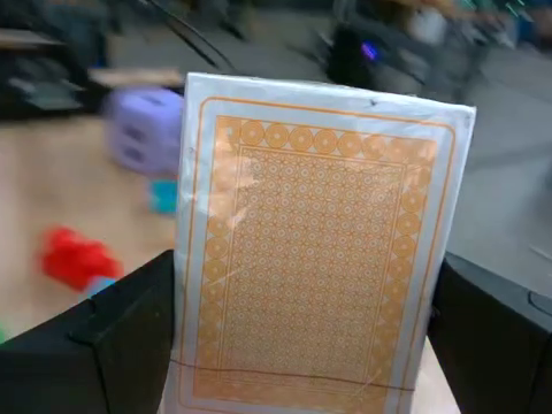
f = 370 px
nearer item, point (306,24) vs point (362,299) = point (362,299)
farther of point (528,217) and point (518,55) = point (518,55)
closer one (point (200,108), point (160,198)) = point (200,108)
estimated depth of point (421,291) (centimetres) = 8.9
